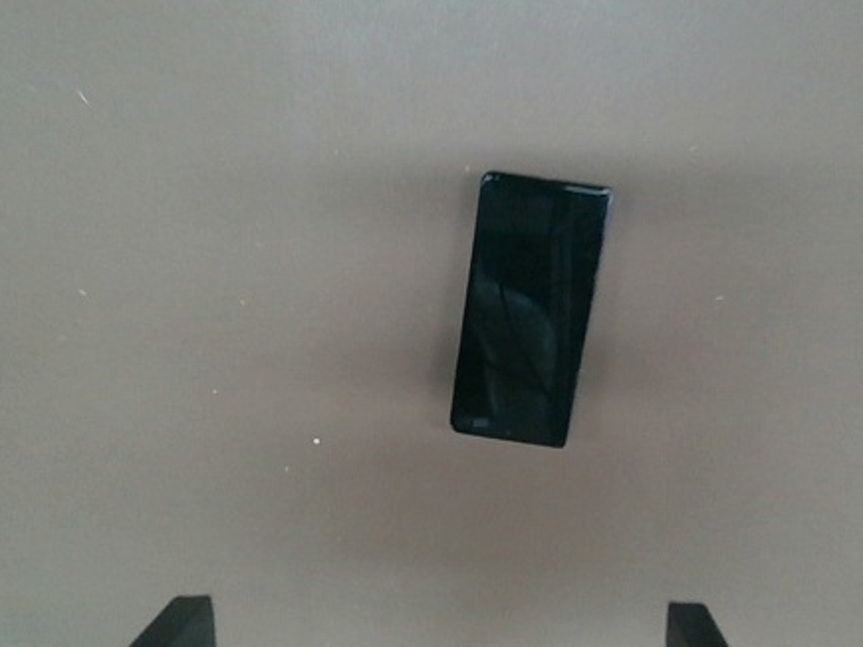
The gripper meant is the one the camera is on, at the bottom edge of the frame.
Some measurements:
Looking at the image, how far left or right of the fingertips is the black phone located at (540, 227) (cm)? right by 3.6
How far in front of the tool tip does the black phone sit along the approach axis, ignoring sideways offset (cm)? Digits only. 27.3
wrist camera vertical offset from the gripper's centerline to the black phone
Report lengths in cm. up by 9.1
